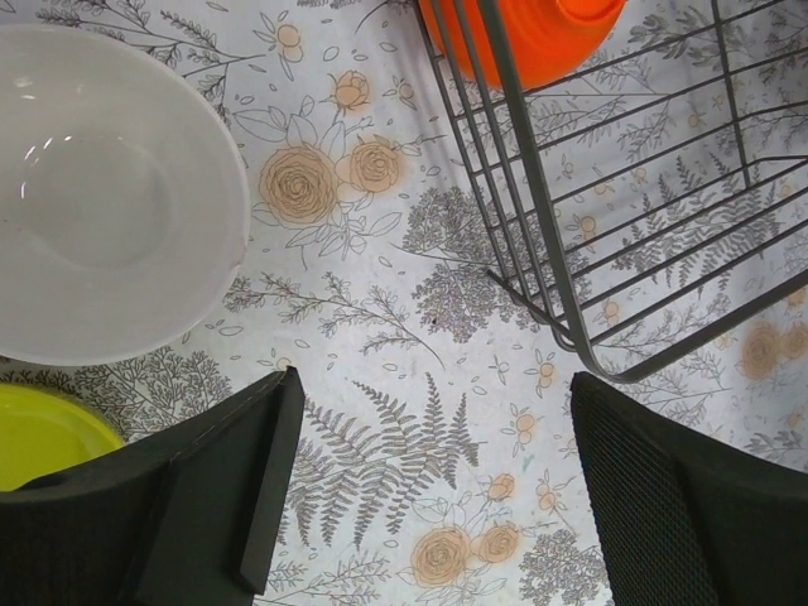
Query: Would moving the gripper to the right take it toward the orange bowl seen at (558,30)? Write 1 for yes and 0 for no.
Result: 1
Query: Would going 25 cm forward leave the gripper's fingertips short of the orange bowl seen at (558,30)? Write 1 for yes and 0 for no.
Result: 0
